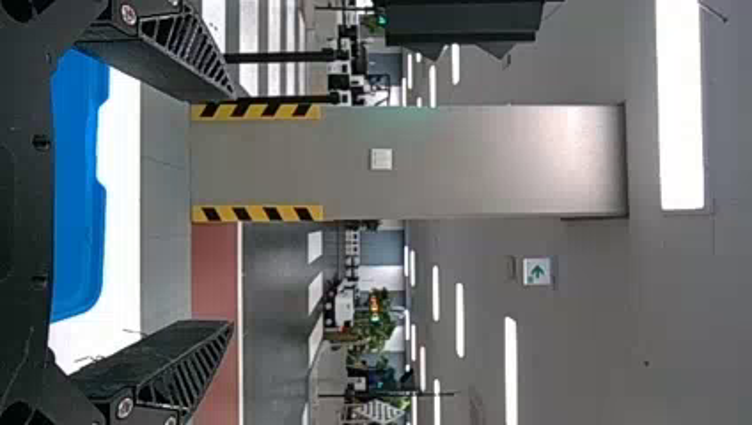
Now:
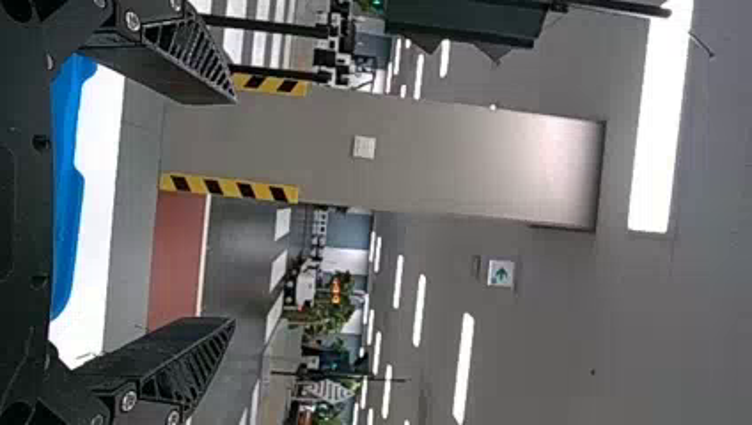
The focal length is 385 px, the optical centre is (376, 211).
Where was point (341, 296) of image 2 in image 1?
[380, 313]
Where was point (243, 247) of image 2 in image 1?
[278, 272]
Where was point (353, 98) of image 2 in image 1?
[366, 113]
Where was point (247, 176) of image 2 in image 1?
[271, 201]
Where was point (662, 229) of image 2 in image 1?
[699, 205]
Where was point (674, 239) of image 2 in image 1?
[713, 213]
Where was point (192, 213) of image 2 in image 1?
[225, 241]
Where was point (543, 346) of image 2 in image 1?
[590, 342]
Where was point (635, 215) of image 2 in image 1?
[668, 194]
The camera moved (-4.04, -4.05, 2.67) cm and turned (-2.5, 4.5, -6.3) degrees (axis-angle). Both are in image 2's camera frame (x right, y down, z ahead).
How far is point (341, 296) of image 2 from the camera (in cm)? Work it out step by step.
In image 1: (380, 313)
Lens distortion: small
With the camera's turn undone = (380, 313) rotated by (2.5, -4.5, 6.3) degrees = (340, 294)
Disparity in y = 294 − 296 = -2 px, too small to triangulate
Depth ≈ 978.4 cm
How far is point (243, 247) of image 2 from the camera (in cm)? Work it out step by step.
In image 1: (278, 272)
Lens distortion: small
With the camera's turn undone = (278, 272) rotated by (2.5, -4.5, 6.3) degrees = (240, 243)
Disparity in y = 243 − 247 = -4 px, too small to triangulate
Depth ≈ 456.6 cm
